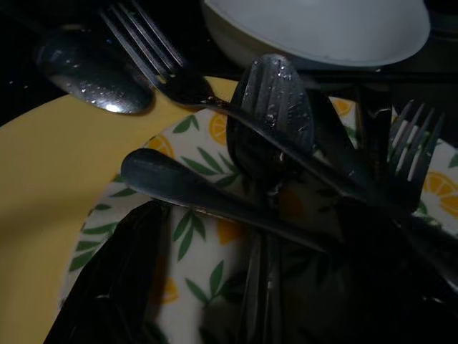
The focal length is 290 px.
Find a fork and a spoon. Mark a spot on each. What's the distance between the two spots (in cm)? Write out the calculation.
Fork: at (411, 155), depth ≈ 13.3 cm
Spoon: at (123, 89), depth ≈ 13.9 cm
Gap in the image plane ≈ 13.8 cm
Depth gap = 13.9 - 13.3 = 0.6 cm
Distance = sqrt(gap in the image plane^2 + depth gap^2) = sqrt(13.8^2 + 0.6^2) = 13.8 cm
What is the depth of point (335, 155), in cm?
12.3
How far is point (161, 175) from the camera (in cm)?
10.1
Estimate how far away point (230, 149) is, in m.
0.124
